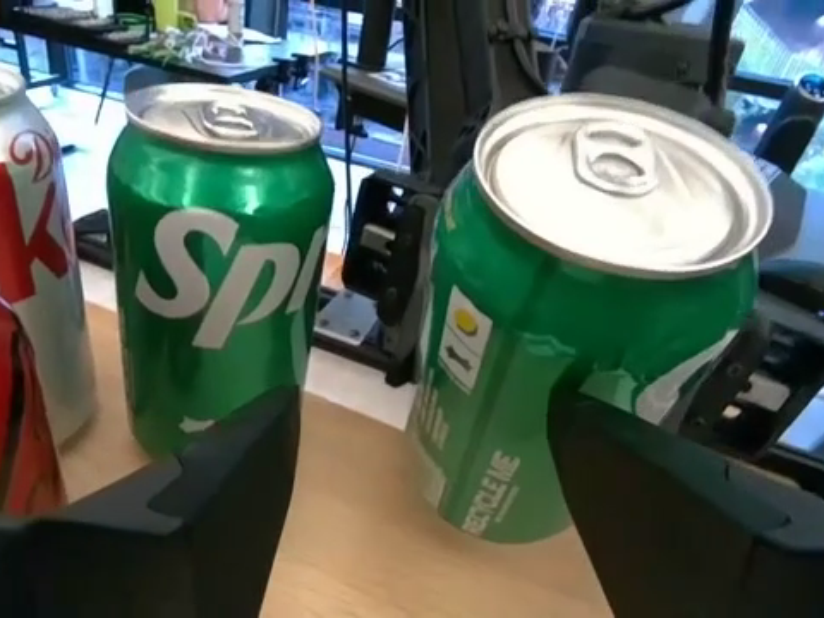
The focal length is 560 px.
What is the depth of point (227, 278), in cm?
15.2
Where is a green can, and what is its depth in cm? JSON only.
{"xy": [605, 220], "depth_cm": 9.9}
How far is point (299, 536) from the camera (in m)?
0.188
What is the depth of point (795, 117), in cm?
180.8
